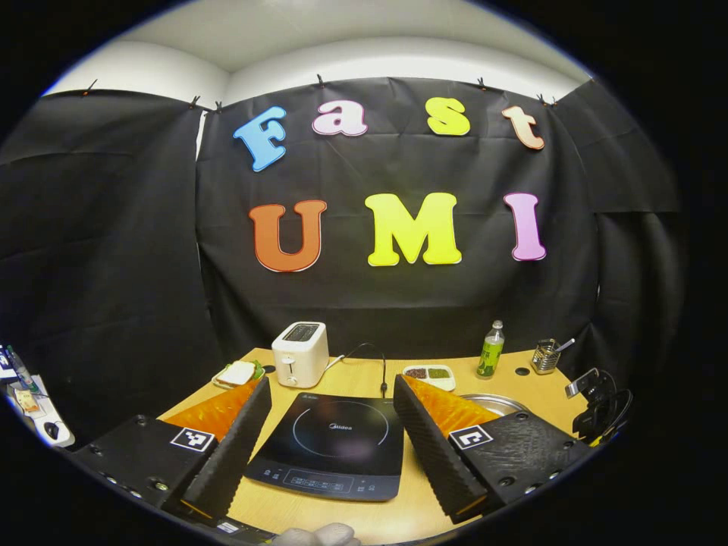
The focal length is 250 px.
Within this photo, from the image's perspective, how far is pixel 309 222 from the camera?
83.4 centimetres

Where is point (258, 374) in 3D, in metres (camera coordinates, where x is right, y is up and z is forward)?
(-0.303, -0.342, 0.605)

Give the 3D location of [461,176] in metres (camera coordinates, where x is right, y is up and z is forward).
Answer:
(0.369, 0.402, 0.782)

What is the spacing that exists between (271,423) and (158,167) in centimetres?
107.2

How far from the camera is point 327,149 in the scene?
80.0 cm

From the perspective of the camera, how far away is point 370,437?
1.189 feet

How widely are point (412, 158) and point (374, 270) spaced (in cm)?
48.7

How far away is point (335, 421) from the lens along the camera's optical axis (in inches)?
16.32

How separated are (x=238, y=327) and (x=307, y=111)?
107.7 cm

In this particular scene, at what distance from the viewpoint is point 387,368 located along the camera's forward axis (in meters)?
0.722

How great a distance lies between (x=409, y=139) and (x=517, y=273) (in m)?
0.690

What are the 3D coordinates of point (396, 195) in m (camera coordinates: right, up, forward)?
(0.118, 0.308, 0.806)

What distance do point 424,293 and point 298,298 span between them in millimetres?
455

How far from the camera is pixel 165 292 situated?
2.223ft

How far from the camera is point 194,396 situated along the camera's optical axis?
1.493 ft

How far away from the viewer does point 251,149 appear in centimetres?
80.8

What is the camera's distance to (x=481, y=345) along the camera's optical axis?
0.829m

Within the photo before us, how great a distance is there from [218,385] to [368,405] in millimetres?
425
